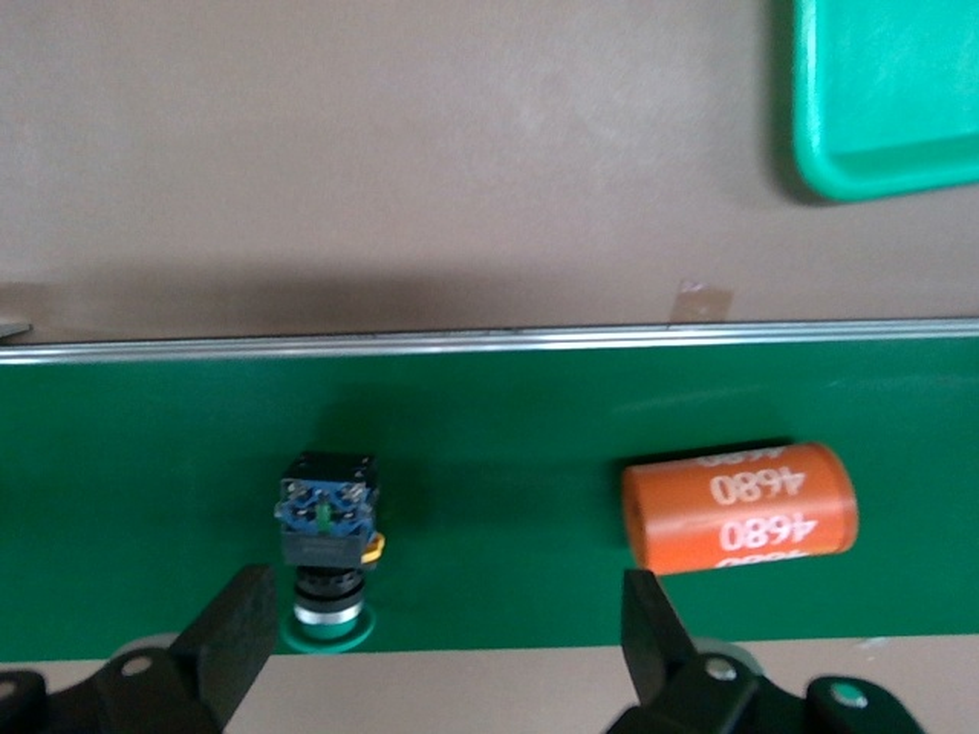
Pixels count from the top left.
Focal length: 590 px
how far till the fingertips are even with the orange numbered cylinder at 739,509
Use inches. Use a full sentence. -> Looking down the gripper's axis, the fingertips are behind the orange numbered cylinder at 739,509 by 2.8 inches.
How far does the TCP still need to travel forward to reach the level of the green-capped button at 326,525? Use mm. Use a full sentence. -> The approach depth from the fingertips to the green-capped button at 326,525 is about 68 millimetres.
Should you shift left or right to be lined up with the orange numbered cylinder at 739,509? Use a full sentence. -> To reach the orange numbered cylinder at 739,509, the hand has to go right.
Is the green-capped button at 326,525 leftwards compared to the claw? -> yep
